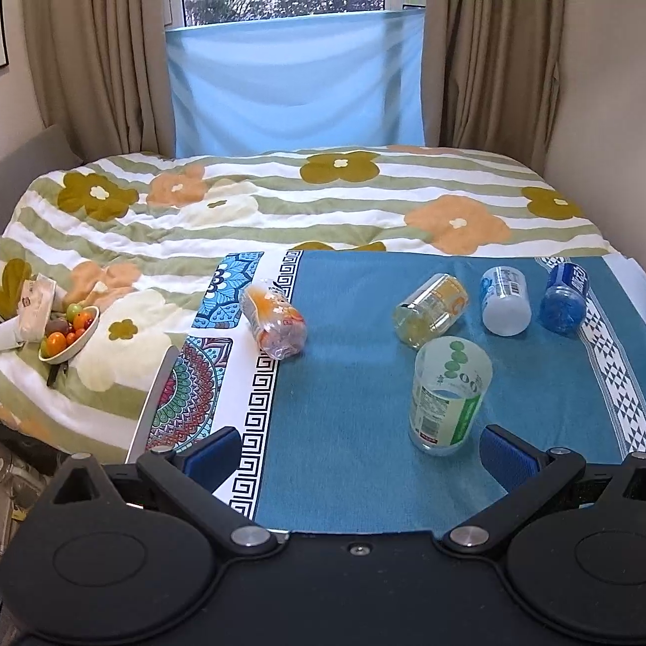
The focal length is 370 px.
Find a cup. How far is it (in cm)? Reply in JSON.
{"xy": [451, 368], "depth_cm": 28.7}
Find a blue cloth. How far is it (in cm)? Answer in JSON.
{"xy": [344, 467], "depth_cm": 34.7}
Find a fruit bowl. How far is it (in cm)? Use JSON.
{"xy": [65, 355], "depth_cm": 64.9}
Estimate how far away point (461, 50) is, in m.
1.10
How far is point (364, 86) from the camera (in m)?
1.35
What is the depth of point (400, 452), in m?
0.36
